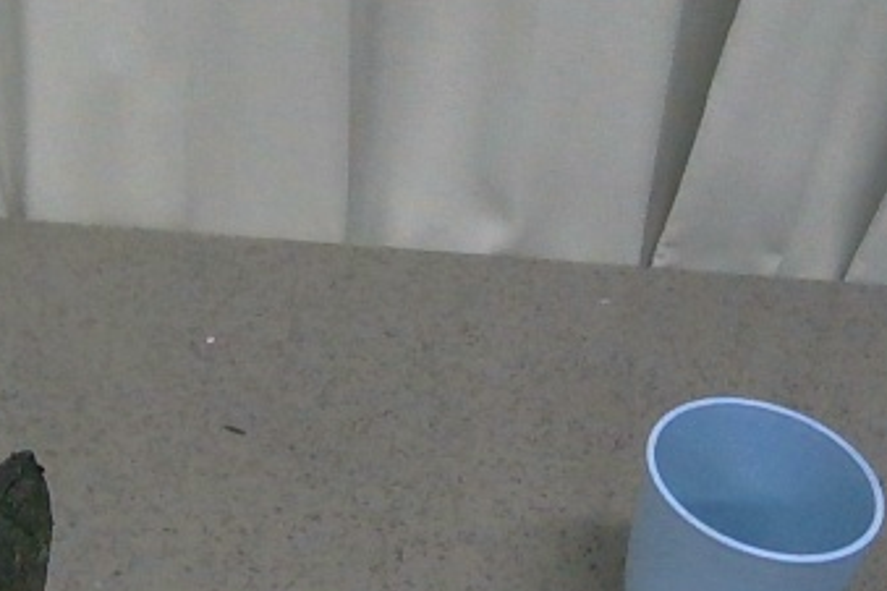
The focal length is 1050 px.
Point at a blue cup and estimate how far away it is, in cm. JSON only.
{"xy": [757, 521], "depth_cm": 40.1}
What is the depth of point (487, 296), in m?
0.623
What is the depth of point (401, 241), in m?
0.671
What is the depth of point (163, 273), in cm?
62.2
